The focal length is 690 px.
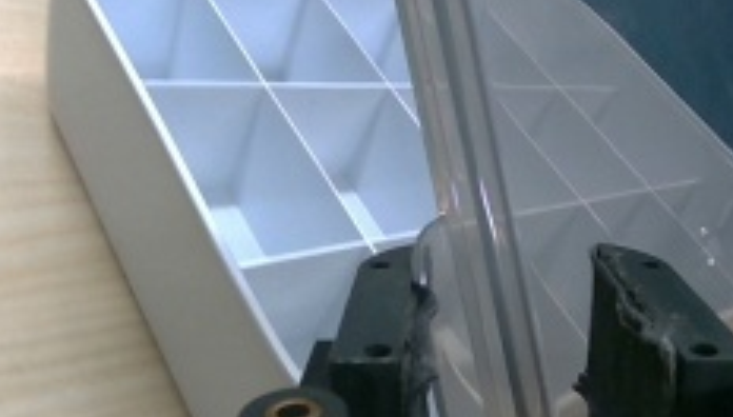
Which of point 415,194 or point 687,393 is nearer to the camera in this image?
point 687,393

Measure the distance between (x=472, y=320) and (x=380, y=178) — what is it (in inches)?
9.10

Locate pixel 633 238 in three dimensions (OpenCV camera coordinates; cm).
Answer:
(6.5, 0.7, 15.9)

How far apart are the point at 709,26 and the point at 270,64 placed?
215 millimetres

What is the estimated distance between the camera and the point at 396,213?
0.330 metres

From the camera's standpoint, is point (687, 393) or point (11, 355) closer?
point (687, 393)

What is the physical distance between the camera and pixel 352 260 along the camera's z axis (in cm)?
22.9

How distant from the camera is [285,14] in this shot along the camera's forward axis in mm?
340

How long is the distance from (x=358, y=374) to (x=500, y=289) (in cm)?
3.2

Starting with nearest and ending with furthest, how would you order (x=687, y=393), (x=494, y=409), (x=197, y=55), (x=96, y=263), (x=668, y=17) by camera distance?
1. (x=687, y=393)
2. (x=494, y=409)
3. (x=668, y=17)
4. (x=96, y=263)
5. (x=197, y=55)

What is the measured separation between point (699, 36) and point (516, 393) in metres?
0.148

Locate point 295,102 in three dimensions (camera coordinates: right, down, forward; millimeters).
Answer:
(-27, -42, 284)

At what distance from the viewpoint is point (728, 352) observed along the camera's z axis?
0.226ft

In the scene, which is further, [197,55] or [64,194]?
[197,55]

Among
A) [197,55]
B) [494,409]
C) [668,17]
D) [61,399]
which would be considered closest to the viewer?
[494,409]

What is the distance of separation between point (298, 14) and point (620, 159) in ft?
0.709

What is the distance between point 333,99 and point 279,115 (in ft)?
0.115

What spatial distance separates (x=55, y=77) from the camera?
271mm

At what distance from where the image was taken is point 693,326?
0.247 ft

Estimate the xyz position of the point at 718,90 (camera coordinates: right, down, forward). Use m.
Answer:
(0.104, -0.035, 0.194)

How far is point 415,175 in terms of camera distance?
0.322m

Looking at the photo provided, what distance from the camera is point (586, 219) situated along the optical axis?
0.493ft

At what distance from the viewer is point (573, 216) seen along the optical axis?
14.6cm
